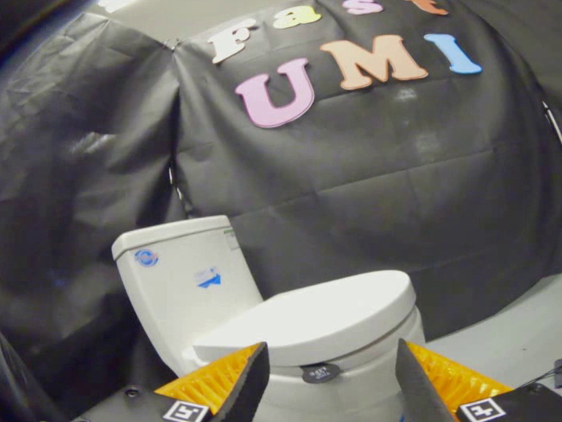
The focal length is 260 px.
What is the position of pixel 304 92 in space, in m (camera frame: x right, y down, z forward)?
(0.059, -0.481, 0.835)

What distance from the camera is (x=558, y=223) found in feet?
1.807

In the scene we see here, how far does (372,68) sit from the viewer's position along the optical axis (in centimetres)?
75.1

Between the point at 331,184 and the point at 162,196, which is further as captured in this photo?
the point at 162,196

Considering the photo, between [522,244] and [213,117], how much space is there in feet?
4.185

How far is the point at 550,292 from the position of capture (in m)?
0.531

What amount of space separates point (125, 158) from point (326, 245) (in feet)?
2.598

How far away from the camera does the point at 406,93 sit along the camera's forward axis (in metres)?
0.735

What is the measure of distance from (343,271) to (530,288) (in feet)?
2.644

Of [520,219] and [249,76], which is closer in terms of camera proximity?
[520,219]

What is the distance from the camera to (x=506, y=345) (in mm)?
436

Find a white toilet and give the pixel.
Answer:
(332, 404)

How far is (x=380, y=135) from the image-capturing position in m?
0.763

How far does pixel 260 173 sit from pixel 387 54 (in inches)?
27.16

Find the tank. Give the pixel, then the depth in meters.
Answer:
(181, 283), 0.527 meters

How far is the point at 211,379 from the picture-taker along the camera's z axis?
0.094 metres

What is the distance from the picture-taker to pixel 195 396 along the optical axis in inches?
3.03

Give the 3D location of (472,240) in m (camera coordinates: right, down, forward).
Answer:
(0.598, 0.088, 0.657)

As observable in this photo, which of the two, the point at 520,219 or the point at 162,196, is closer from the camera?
the point at 520,219
